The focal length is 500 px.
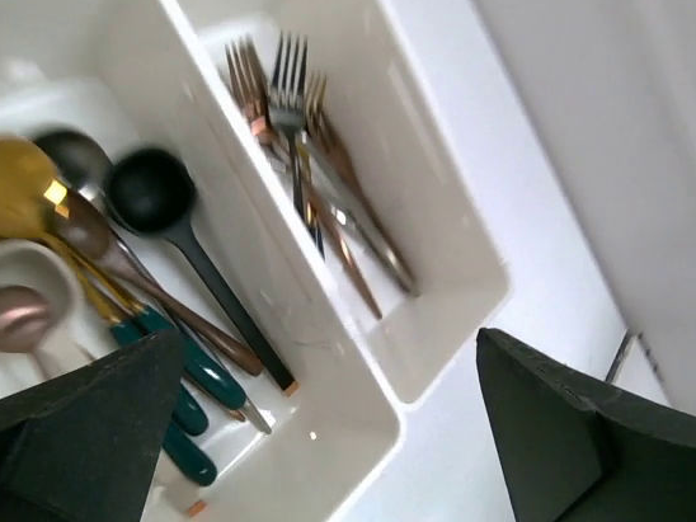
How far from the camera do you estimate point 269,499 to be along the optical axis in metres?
0.28

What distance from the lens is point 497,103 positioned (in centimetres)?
54.7

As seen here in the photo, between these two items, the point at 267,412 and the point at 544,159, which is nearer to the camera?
the point at 267,412

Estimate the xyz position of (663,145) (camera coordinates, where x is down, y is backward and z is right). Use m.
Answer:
(-0.119, -0.514, 0.325)

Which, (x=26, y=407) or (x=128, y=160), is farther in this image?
(x=128, y=160)

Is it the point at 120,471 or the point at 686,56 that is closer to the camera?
the point at 120,471

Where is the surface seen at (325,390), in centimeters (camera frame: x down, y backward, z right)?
(8.5, -32.1, -1.5)

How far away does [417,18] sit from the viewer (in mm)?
481

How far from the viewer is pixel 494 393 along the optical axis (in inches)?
5.18

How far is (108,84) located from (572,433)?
0.962ft

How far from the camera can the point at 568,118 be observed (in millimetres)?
556

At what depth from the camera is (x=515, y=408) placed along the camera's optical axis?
0.12 meters

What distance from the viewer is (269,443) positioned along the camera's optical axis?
319 mm

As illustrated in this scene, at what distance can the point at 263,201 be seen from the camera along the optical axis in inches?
10.49

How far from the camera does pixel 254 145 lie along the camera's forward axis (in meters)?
0.25

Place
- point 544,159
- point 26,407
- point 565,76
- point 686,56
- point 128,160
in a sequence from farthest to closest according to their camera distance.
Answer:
point 544,159 > point 565,76 > point 686,56 > point 128,160 > point 26,407

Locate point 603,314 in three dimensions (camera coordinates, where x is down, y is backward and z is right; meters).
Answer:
(0.069, -0.634, 0.329)

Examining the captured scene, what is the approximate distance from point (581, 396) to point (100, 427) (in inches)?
3.73

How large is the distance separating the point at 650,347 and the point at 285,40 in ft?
2.01

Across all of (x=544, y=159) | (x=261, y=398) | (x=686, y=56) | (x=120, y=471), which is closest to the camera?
(x=120, y=471)

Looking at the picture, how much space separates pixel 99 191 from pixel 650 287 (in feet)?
2.05

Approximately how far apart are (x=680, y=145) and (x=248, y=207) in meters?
0.46

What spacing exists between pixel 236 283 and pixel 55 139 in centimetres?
12.4
